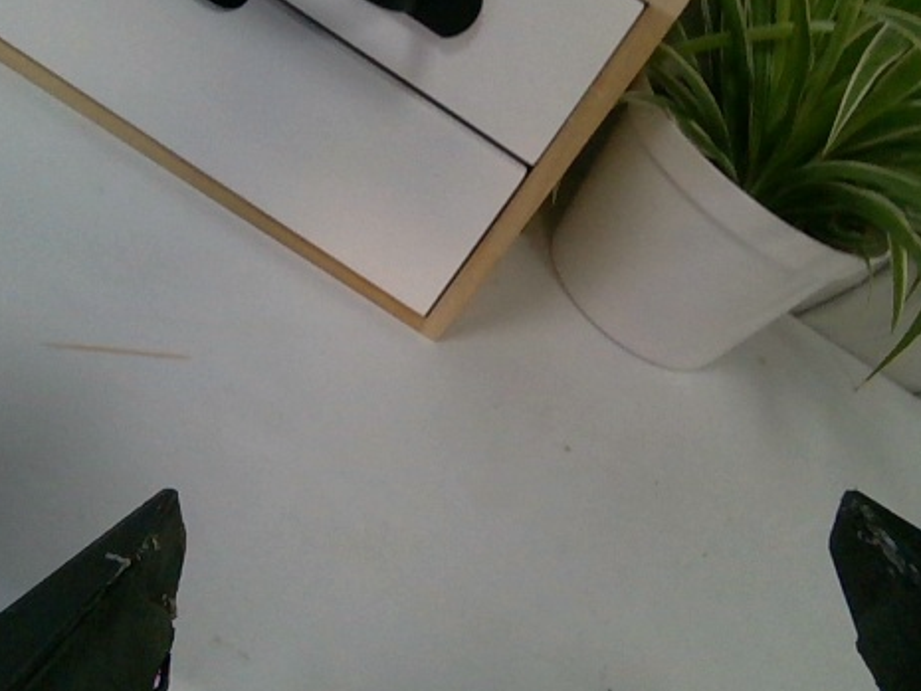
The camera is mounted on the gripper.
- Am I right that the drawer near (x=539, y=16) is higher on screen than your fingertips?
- yes
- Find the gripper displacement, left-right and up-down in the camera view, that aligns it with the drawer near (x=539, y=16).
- right: 0.033 m, then up: 0.024 m
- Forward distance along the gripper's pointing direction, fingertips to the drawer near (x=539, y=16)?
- 0.247 m
